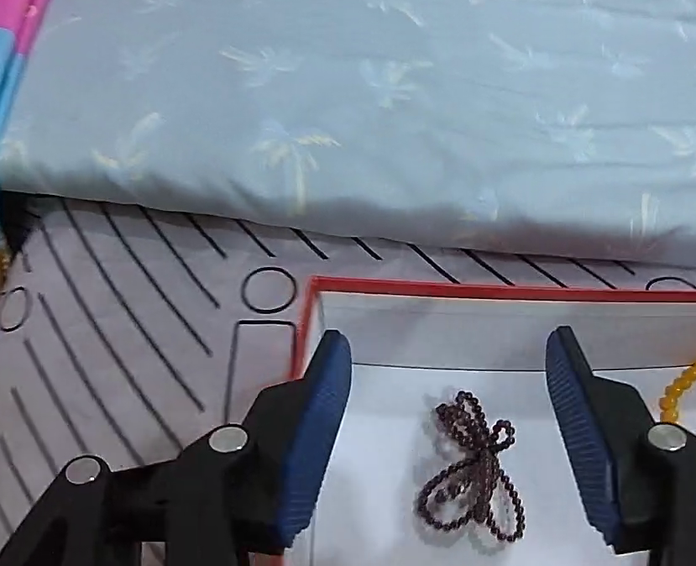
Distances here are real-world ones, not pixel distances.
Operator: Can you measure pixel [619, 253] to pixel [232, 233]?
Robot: About 7.8 in.
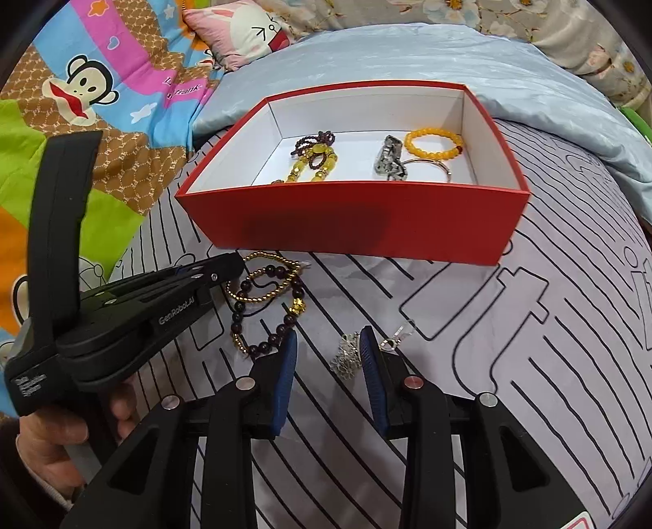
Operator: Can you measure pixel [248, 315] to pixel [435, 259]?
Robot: About 5.2 in.
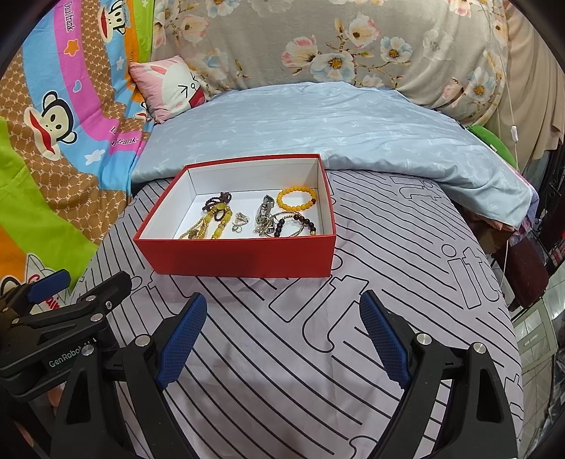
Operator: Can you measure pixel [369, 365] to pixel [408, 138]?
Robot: About 21.2 in.
